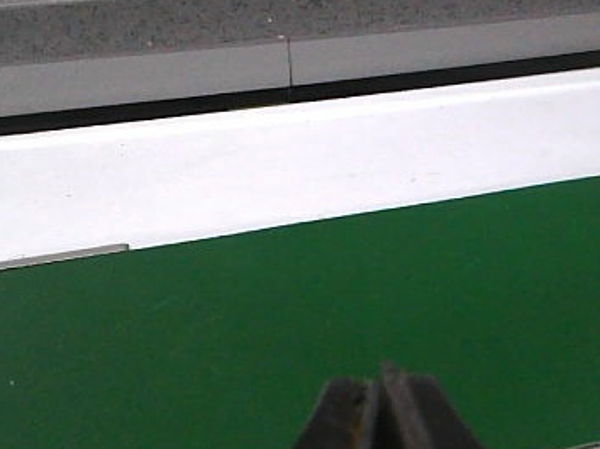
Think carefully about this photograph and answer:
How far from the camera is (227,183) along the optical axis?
1.782ft

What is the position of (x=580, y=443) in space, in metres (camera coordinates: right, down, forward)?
(0.113, 0.088, 0.326)

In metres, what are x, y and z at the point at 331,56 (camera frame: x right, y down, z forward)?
(0.022, -0.117, 0.581)

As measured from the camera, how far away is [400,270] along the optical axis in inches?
15.52

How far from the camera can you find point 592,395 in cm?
33.9

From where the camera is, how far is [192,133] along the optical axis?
579 mm

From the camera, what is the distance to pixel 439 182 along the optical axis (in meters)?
0.54

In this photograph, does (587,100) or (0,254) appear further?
(587,100)

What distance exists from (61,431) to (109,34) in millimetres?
281

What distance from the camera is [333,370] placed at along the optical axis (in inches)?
14.08

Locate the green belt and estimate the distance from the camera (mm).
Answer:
(341, 331), 372 mm

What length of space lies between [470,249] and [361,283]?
0.06 metres

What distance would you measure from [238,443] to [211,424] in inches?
0.58

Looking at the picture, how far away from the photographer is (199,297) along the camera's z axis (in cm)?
39.0

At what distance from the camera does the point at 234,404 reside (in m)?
0.35

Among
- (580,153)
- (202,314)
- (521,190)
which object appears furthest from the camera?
(580,153)

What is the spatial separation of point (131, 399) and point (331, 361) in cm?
8.5

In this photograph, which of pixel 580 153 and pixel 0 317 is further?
pixel 580 153
